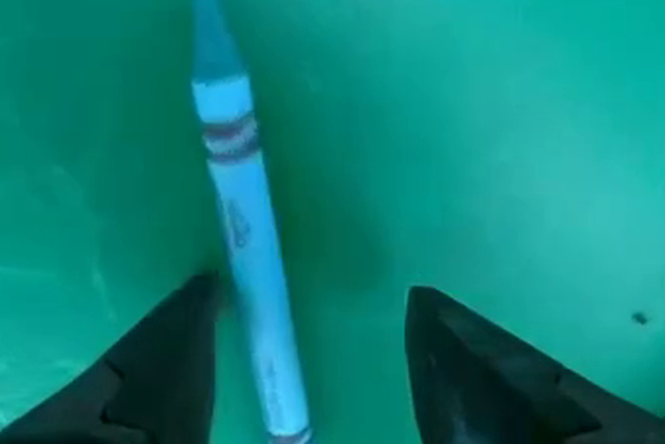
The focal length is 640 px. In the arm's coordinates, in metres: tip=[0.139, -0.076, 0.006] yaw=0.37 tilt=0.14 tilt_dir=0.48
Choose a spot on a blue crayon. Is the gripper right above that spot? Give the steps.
Blue crayon: at (247, 233)
Where the gripper would land: (296, 275)
Error right in the image: about -0.011 m
Error up in the image: about 0.013 m
Image right, in the arm's axes = (cos(yaw), sin(yaw)) = (cos(0.37), sin(0.37)) = (0.932, 0.362)
Image up, in the arm's axes = (-sin(yaw), cos(yaw)) = (-0.362, 0.932)
Move = error right * image right + error up * image up = -0.011 * (0.932, 0.362) + 0.013 * (-0.362, 0.932) = (-0.015, 0.008) m
New position = tip + move = (0.139, -0.076) + (-0.015, 0.008) = (0.124, -0.068) m
Length of the move = sqrt((-0.015)^2 + 0.008^2) = 0.017 m
Lined up (within 0.02 m)? 0.017 < 0.02, so yes
